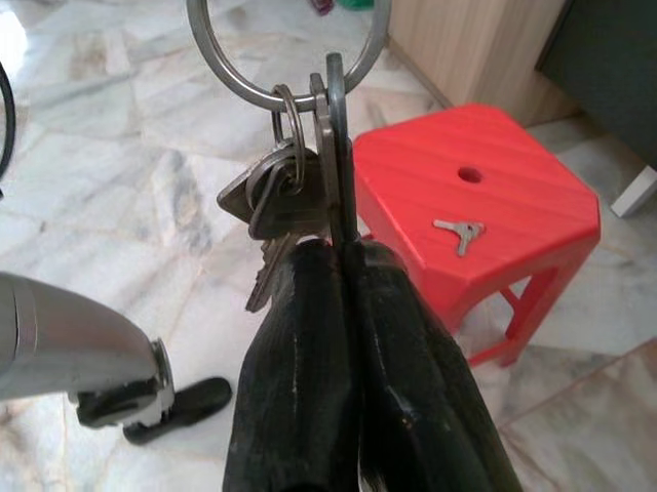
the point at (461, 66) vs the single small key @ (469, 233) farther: the point at (461, 66)
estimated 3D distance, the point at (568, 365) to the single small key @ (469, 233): 52.8 cm
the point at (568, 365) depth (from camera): 80.5 cm
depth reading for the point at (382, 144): 55.4 cm
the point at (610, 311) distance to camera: 86.0 cm
